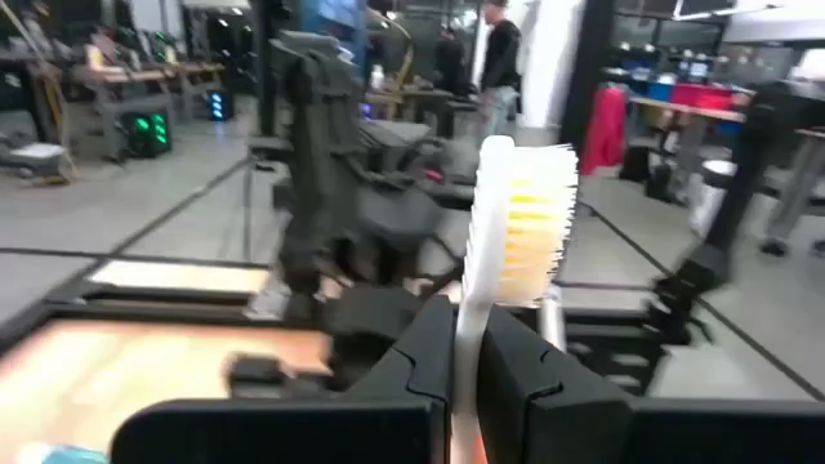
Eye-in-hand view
Give the depth of the white toothbrush located at column 516, row 221 relative to the camera.
1. 4 cm 2. 8 cm

2

Horizontal and vertical move so the jaws point at the white toothbrush located at column 516, row 221?
1. right: 1 cm / up: 3 cm 2. right: 1 cm / down: 3 cm

1

